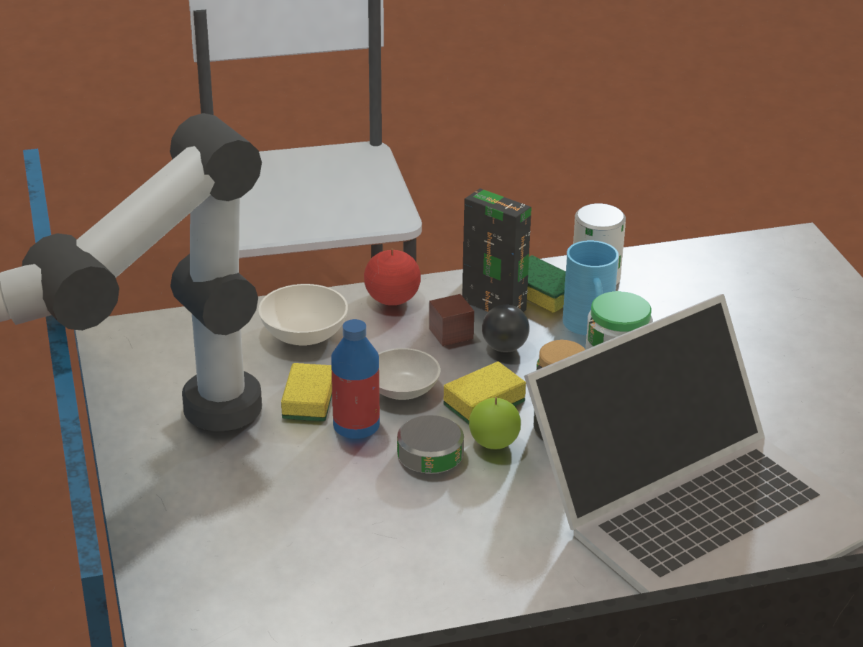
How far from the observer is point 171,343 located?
2.344 metres

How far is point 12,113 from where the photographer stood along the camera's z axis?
4967 millimetres

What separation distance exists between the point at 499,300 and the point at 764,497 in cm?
52.5

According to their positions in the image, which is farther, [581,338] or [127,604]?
[581,338]

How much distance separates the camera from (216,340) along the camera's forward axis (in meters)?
2.119

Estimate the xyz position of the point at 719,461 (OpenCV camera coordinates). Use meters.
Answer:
(0.365, 0.175, 2.114)

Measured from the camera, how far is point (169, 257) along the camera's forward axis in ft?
14.085

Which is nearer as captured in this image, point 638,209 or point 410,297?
point 410,297

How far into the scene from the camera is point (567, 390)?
2.007m

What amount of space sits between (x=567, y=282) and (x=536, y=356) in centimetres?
11.6

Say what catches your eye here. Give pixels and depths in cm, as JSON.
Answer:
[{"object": "bowl", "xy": [406, 373], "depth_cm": 228.1}, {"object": "cube", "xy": [451, 319], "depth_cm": 232.6}]

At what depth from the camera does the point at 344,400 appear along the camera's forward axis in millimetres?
2136

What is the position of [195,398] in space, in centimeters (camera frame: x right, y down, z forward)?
(-30.7, 9.8, 217.8)

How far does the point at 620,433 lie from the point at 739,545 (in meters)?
0.197

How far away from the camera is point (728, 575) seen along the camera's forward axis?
193.8 centimetres

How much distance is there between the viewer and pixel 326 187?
12.025 feet

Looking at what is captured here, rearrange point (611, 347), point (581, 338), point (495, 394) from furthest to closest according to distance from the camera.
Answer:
point (581, 338) > point (495, 394) > point (611, 347)

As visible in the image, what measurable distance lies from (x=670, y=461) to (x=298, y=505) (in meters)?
0.465
